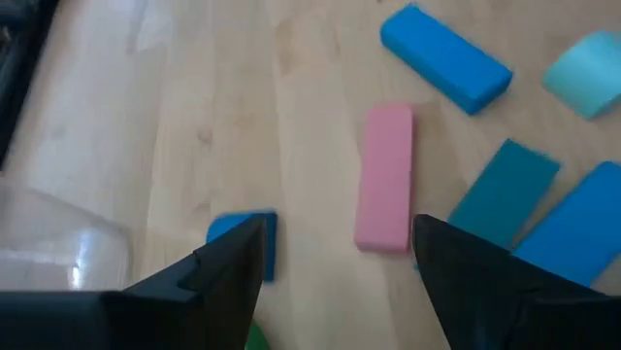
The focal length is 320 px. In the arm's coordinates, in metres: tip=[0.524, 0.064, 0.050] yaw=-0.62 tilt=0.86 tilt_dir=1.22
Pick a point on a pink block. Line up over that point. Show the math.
Pink block: pixel (382, 218)
Going straight down, the gripper lands at: (364, 262)
Gap right in the picture ≈ 0.011 m
Gap up in the picture ≈ 0.017 m
Picture right, in the arm's axes = (cos(yaw), sin(yaw)) = (cos(-0.62), sin(-0.62)) = (0.814, -0.581)
Picture up, in the arm's axes = (-sin(yaw), cos(yaw)) = (0.581, 0.814)
Move = gap right · picture right + gap up · picture up = 0.011 · (0.814, -0.581) + 0.017 · (0.581, 0.814) = (0.019, 0.007) m
Target = tip + move = (0.524, 0.064) + (0.019, 0.007) = (0.543, 0.071) m
Length of the move = √(0.019² + 0.007²) = 0.02025 m
Already lined up (within 0.02 m)? 0.02025 ≥ 0.02, so no
